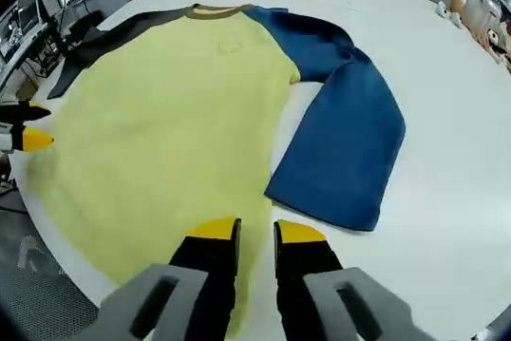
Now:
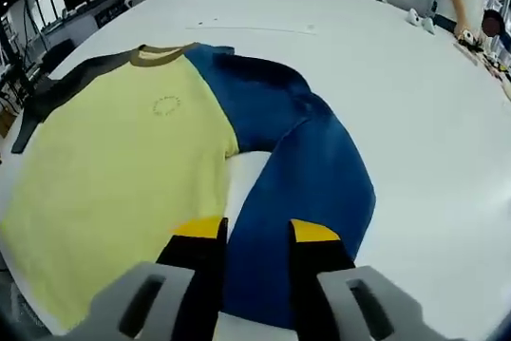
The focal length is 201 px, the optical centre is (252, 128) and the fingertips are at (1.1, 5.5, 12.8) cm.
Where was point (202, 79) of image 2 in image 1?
[263, 28]
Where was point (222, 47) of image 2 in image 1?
[277, 9]
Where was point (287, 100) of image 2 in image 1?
[335, 50]
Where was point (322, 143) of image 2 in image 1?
[364, 82]
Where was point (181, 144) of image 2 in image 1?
[247, 73]
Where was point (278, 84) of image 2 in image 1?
[329, 37]
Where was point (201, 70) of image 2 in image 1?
[262, 23]
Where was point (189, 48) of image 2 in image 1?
[245, 8]
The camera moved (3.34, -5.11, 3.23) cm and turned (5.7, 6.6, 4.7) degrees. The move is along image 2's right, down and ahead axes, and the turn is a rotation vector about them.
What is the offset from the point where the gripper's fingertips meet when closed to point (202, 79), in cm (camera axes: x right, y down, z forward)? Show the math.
Match in image 1: (263, 28)
Lens distortion: small
Corrected for the turn = (263, 28) rotated by (-5.7, -6.6, -4.7) degrees = (233, 52)
Parallax in x = 233 − 202 = 31 px
Pixels from centre = 233 − 252 = -19 px
Depth = (focal length × move right − pixels from centre × move ahead) / parallax = (201 × 3.34 − (-19) × 3.23) / 31 = (671.34 − (-61.37)) / 31 = 732.71 / 31 = 23.6 cm
Right of the camera ≈ -6.2 cm
Down from the camera ≈ -6.0 cm
From the fingertips = (right, down, depth) − fingertips = (-6.2, -6.0, 23.6) − (1.1, 5.5, 12.8) = (-7.3, -11.5, 10.8) cm
Would the fingertips close on that exact spot? no
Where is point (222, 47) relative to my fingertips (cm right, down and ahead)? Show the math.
Match in image 1: (277, 9)
Lens distortion: too large to triangulate
Depth by eye ≈ 26.7 cm
Right of the camera ≈ -4.3 cm
Down from the camera ≈ -11.5 cm
From the fingertips = (right, down, depth) − fingertips = (-4.3, -11.5, 26.7) − (1.1, 5.5, 12.8) = (-5.4, -17.0, 13.9) cm
Would the fingertips close on that exact spot? no
